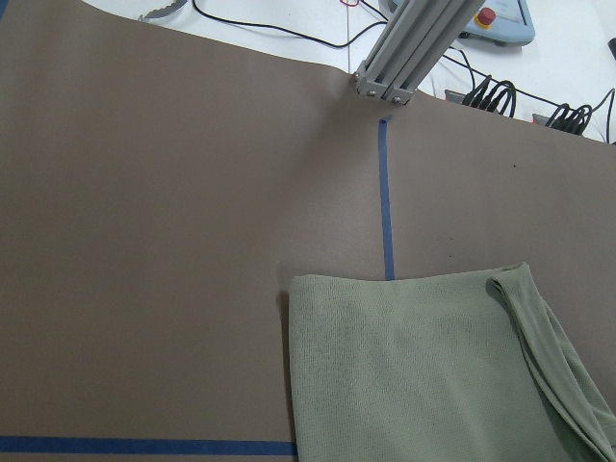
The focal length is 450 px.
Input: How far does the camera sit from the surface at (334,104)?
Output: I'd estimate 20.0 inches.
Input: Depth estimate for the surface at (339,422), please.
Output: I'd estimate 14.5 inches.
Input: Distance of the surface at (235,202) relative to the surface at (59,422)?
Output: Roughly 8.7 inches.
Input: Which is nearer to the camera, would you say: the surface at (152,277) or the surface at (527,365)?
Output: The surface at (152,277) is closer.
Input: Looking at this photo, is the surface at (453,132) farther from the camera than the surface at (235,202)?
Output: yep
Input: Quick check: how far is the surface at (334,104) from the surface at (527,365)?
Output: I get 13.5 inches.
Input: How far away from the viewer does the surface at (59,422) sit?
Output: 12.3 inches from the camera.
